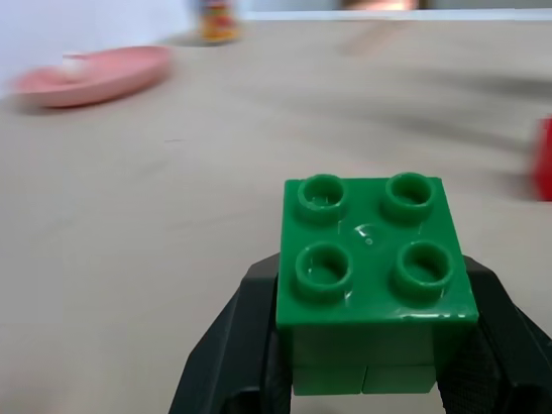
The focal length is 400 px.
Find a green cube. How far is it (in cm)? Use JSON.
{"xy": [375, 290], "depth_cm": 6.7}
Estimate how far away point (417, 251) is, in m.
0.070
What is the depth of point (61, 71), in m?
0.512
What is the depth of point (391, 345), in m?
0.071
